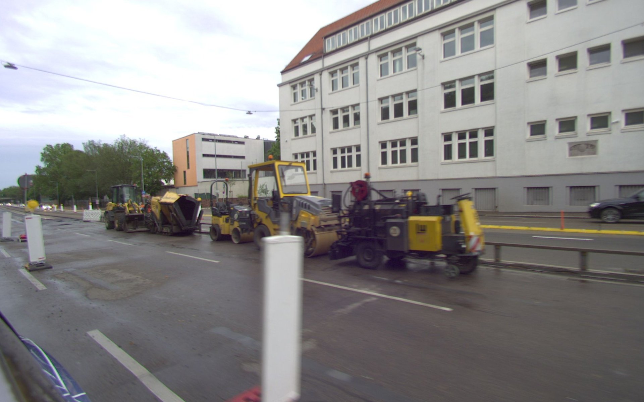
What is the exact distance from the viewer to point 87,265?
810 cm

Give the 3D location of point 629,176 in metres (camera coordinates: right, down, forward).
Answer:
(17.24, -1.27, 18.47)

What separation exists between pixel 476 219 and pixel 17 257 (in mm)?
12300

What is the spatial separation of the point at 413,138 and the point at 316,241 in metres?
21.1

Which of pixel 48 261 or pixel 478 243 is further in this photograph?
pixel 48 261

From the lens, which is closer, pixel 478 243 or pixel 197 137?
pixel 478 243

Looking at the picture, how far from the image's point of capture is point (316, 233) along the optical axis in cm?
884

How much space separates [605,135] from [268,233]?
20605 mm

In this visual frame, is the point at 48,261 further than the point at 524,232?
No

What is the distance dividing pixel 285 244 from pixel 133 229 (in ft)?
38.8

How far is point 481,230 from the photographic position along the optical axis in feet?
20.6

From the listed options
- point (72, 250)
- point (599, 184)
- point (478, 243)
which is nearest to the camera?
point (478, 243)

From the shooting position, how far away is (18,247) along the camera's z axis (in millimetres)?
11898

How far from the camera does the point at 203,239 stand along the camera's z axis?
13.6 metres

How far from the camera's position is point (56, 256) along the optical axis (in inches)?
380

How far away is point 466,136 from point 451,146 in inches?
100

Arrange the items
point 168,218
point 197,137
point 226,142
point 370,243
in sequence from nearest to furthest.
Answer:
point 370,243 < point 168,218 < point 197,137 < point 226,142

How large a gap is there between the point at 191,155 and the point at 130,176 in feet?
75.1

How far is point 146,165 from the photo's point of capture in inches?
2731

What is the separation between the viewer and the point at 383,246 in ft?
23.8

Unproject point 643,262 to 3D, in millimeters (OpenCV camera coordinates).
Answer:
(6836, 1279, 7007)

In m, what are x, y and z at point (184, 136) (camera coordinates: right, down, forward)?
(-27.65, -12.81, 69.74)

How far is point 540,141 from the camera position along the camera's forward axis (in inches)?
836
